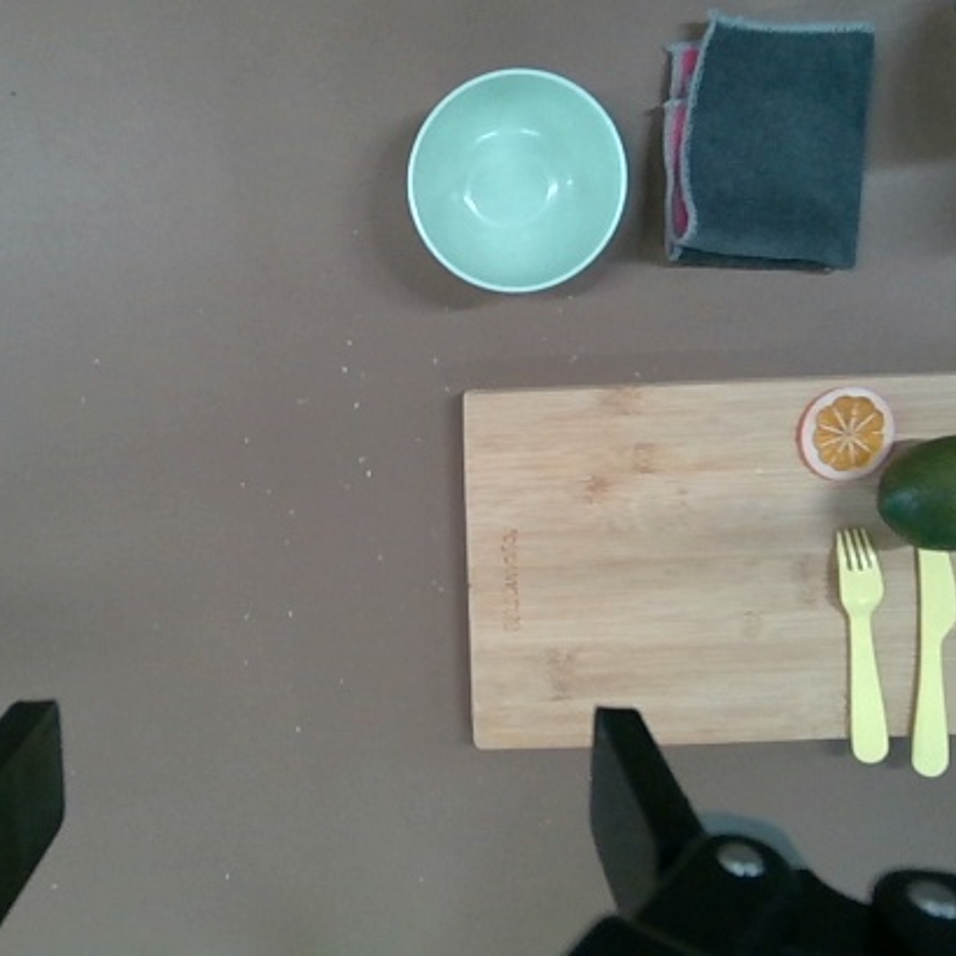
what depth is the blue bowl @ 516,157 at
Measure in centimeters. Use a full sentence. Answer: The blue bowl @ 516,157 has a depth from the camera of 52.5 centimeters.
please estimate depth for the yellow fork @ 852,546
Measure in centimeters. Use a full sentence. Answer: The distance between the lens and the yellow fork @ 852,546 is 55.5 centimeters.
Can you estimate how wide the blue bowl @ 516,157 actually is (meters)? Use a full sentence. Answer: The true width of the blue bowl @ 516,157 is 0.119 meters.
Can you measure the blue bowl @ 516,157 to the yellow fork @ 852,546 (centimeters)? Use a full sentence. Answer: The segment joining the blue bowl @ 516,157 and the yellow fork @ 852,546 has a length of 31.6 centimeters.
